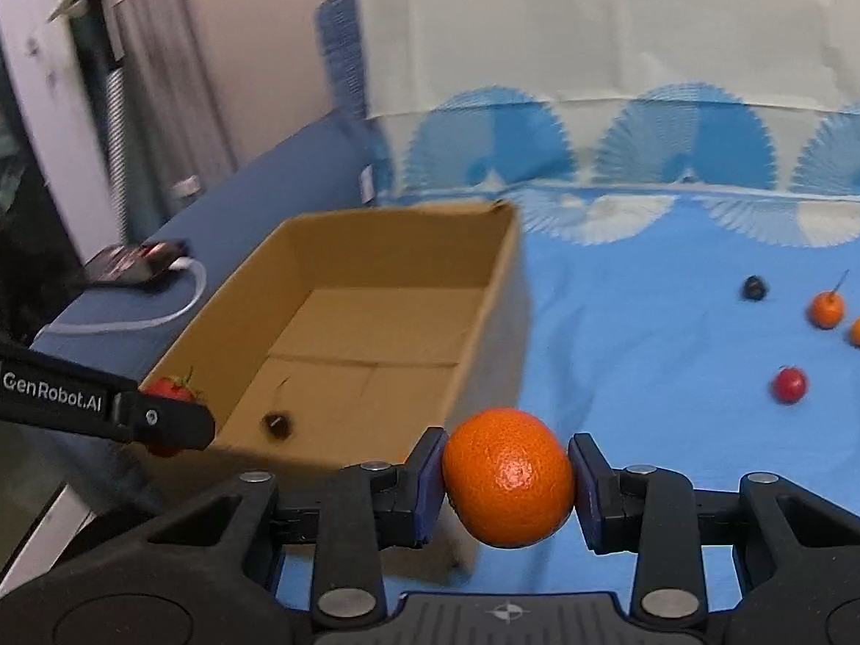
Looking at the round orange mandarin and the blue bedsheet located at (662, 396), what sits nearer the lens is the round orange mandarin.
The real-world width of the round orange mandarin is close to three centimetres.
